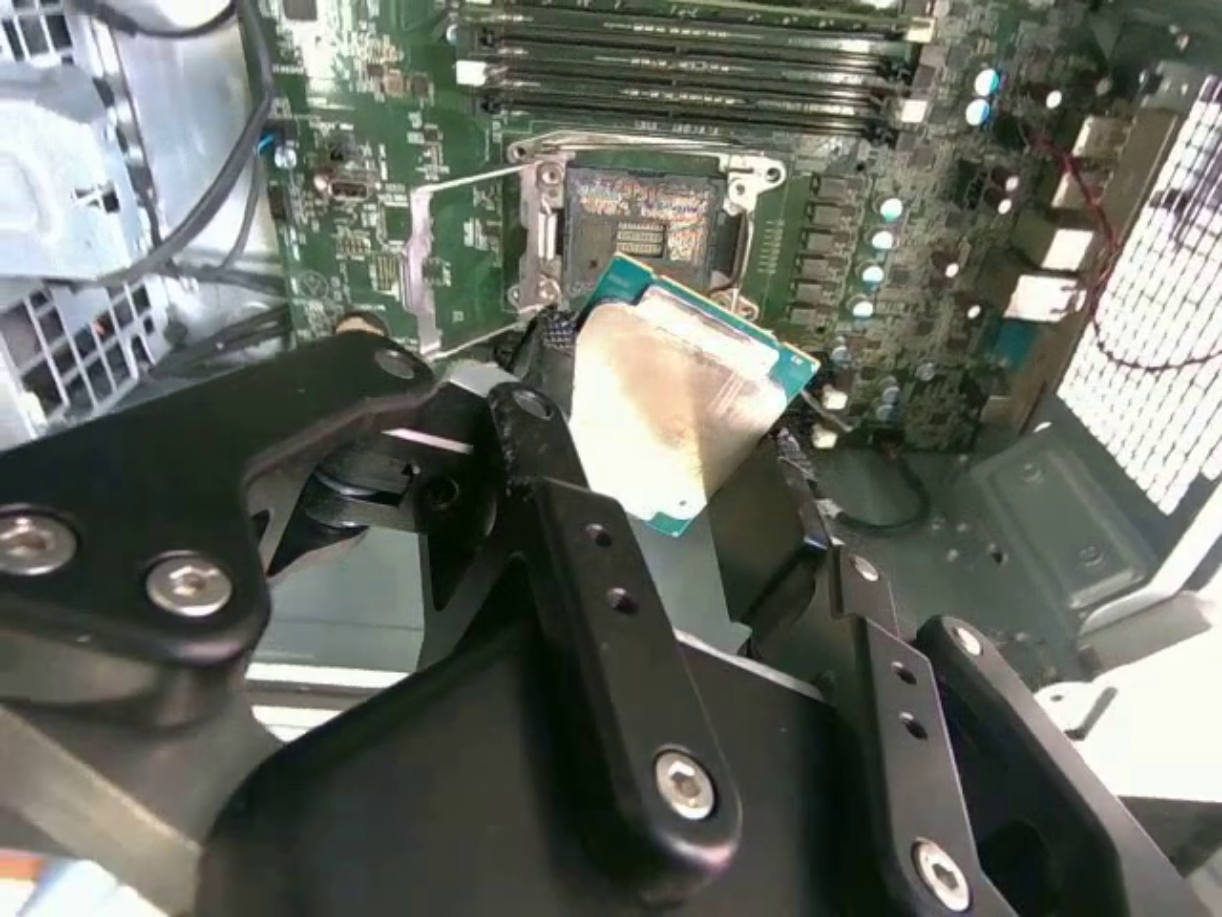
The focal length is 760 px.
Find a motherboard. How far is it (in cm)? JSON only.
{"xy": [821, 163], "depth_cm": 27.7}
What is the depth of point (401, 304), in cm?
31.4
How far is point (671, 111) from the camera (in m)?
0.267
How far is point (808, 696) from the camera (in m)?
0.090
